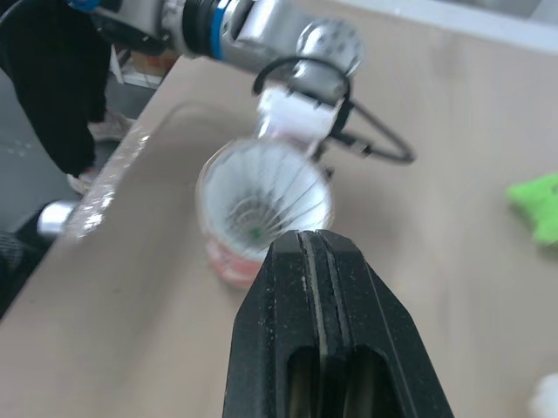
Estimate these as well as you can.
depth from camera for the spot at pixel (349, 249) about 7.5 centimeters
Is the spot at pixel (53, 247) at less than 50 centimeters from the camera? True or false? true
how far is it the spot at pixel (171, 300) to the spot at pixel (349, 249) about 24.7 centimeters
